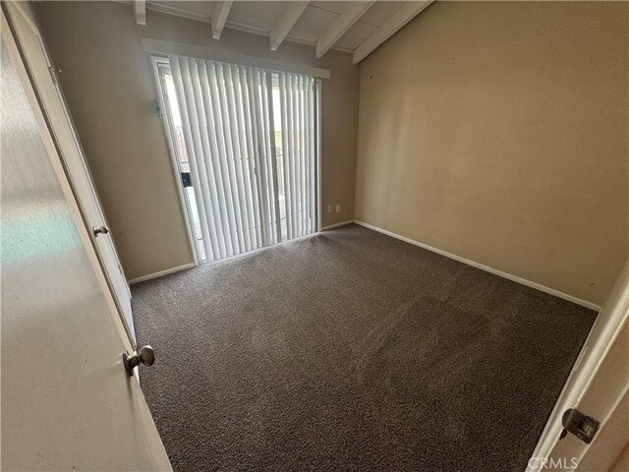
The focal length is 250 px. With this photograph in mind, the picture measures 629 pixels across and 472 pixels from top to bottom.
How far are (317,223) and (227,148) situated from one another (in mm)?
1646

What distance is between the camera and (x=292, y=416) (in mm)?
1308

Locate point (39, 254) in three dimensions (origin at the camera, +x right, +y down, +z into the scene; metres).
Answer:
(-0.42, 0.03, 0.37)

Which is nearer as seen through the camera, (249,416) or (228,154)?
(249,416)

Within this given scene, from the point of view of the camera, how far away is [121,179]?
86.6 inches

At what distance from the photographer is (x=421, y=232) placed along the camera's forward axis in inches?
127

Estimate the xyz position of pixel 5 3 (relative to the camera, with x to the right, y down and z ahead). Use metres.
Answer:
(-1.25, -0.94, 0.99)

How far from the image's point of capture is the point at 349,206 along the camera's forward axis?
4.01 metres

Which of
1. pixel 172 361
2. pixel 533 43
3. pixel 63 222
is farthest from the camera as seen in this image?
pixel 533 43

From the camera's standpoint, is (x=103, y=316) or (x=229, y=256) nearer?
(x=103, y=316)

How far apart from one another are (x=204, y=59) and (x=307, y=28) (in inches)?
44.6

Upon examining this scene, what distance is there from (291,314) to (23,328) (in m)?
1.85

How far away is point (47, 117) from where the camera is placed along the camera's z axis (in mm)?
1172

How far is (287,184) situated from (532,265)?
2.76 metres

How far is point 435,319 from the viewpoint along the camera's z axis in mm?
1971

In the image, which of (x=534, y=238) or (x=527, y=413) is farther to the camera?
(x=534, y=238)

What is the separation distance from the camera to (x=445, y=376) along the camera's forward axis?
151cm

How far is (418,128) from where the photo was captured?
293 cm

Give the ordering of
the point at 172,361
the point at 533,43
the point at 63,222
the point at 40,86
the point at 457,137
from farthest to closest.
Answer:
the point at 457,137, the point at 533,43, the point at 172,361, the point at 40,86, the point at 63,222

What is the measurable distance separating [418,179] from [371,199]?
32.0 inches

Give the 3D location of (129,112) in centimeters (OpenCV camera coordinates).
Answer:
(-159, -106, 211)

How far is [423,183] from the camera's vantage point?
3053mm

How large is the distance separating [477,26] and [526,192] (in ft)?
5.31
